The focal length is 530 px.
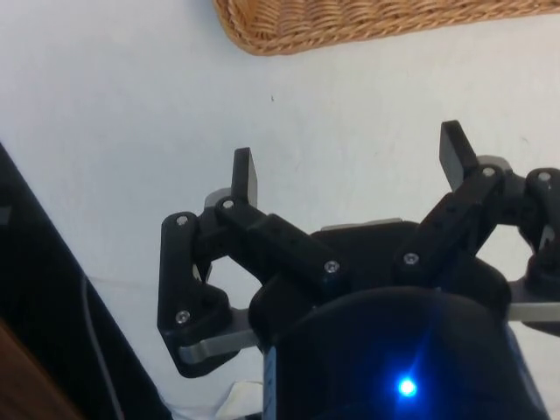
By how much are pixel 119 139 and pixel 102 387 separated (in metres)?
0.704

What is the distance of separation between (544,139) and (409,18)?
242 mm

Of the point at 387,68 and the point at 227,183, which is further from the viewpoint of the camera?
the point at 227,183

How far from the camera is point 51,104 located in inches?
20.43

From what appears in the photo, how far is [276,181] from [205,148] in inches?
3.37

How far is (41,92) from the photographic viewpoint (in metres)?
0.510

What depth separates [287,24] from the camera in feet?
1.336

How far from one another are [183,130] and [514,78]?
12.58 inches

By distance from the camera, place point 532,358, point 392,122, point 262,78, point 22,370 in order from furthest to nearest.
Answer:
point 22,370
point 532,358
point 392,122
point 262,78

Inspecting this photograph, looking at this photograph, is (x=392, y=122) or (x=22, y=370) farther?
(x=22, y=370)

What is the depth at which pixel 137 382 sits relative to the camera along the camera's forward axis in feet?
2.912

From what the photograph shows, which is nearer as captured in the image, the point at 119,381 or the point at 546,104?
the point at 546,104

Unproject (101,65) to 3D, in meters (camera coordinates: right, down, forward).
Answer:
(-0.164, -0.141, 0.489)

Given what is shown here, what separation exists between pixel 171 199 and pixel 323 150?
0.182 m

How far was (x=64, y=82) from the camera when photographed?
50.2 centimetres

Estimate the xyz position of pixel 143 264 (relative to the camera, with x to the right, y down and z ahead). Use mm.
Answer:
(-176, 58, 682)

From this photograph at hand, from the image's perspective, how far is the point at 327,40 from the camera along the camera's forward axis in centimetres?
40.1

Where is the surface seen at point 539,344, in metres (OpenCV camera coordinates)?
(0.383, 0.186, 0.799)

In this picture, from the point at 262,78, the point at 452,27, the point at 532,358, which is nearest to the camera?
the point at 452,27

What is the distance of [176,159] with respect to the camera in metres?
0.563

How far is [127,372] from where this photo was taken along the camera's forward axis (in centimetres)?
89.2

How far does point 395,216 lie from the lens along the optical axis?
0.619m

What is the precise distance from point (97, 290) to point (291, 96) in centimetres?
39.5
